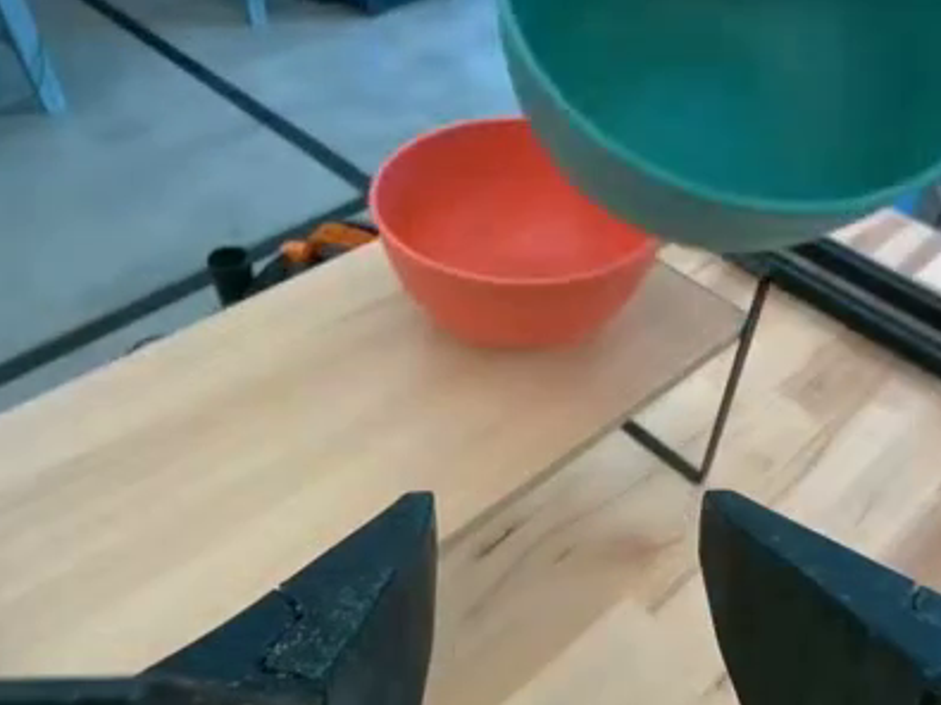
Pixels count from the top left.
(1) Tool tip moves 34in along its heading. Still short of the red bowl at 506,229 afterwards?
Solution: No.
